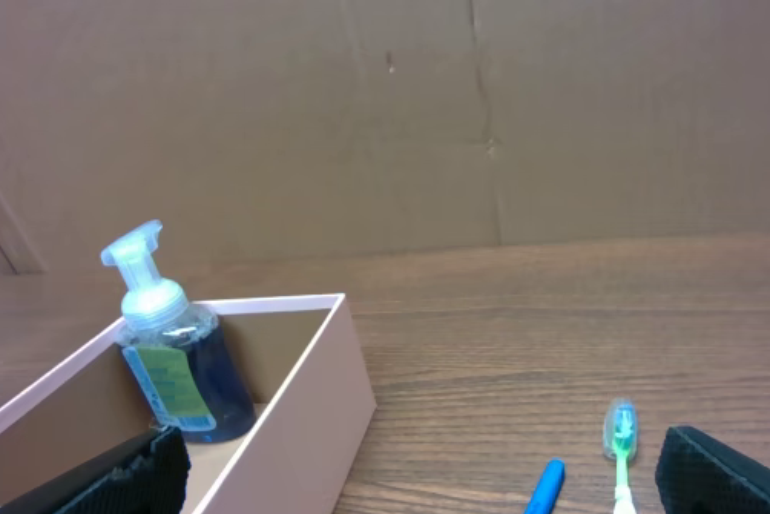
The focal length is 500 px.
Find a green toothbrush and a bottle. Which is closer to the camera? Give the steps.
Green toothbrush: pixel (620, 421), depth: about 31.2 cm
Bottle: pixel (169, 338), depth: about 35.2 cm
Compare the depths: 31.2 < 35.2
Closer: green toothbrush
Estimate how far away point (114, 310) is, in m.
0.674
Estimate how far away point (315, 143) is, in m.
0.630
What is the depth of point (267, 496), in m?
0.245
